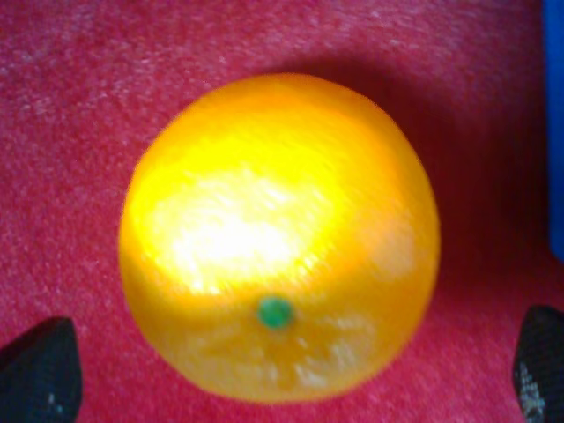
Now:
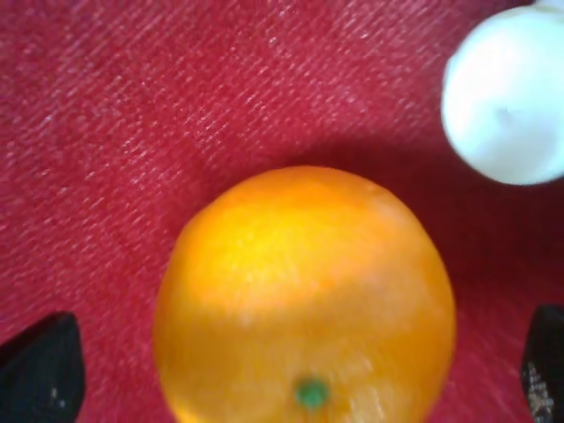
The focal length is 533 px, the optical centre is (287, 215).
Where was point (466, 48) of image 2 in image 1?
out of view
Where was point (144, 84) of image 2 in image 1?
out of view
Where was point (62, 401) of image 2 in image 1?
on the gripper
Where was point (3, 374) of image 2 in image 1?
on the gripper
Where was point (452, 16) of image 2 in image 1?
out of view
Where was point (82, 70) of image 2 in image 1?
out of view
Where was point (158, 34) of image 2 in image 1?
out of view
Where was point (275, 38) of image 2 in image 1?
out of view
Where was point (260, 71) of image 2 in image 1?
out of view
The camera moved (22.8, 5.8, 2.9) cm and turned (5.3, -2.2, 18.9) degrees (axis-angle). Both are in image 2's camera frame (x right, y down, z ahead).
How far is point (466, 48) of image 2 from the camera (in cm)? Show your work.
Match in image 1: out of view, so can't triangulate
Depth ≈ 13.8 cm
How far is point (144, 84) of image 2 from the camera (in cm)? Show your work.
Match in image 1: out of view, so can't triangulate
Depth ≈ 15.7 cm
